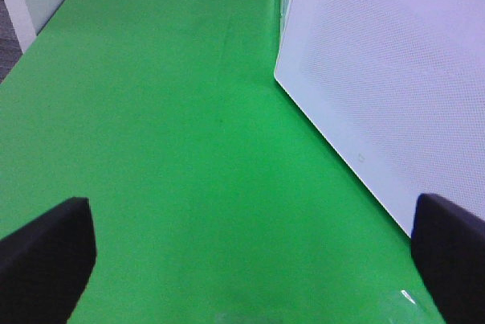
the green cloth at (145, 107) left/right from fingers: Left: 130mm.
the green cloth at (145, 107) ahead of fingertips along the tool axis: 364mm.
